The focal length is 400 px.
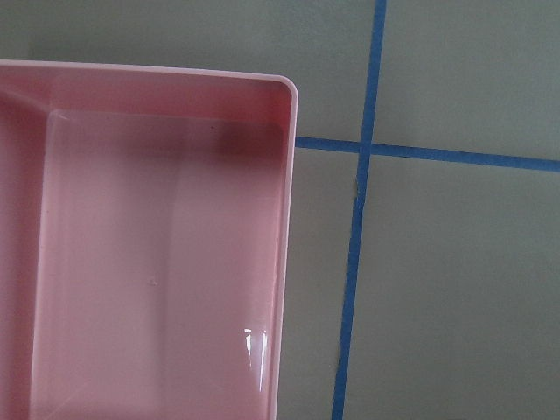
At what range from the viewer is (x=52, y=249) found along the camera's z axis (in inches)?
14.84

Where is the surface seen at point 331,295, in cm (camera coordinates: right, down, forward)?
(4.6, 8.0, 37.4)

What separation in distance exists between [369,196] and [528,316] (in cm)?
18.1

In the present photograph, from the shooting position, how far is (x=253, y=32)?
37.5 cm

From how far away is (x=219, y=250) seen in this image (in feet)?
1.225

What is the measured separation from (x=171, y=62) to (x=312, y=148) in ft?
0.506

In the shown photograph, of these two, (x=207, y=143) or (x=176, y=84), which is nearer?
(x=176, y=84)

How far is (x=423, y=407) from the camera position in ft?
1.219

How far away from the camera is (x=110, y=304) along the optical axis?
1.235 ft

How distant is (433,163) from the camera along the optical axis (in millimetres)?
370

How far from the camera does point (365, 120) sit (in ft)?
1.221

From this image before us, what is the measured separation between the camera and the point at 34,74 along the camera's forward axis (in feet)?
0.963

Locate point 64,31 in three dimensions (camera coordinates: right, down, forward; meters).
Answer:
(-0.204, -0.167, 0.380)

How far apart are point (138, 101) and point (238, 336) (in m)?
0.225

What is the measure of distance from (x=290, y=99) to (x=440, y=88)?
0.170 metres

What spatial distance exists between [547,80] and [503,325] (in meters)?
0.228

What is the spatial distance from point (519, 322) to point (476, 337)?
41 mm

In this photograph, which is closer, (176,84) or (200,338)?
(176,84)

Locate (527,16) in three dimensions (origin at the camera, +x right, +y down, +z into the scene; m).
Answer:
(0.224, -0.176, 0.367)

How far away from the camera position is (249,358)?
373 mm
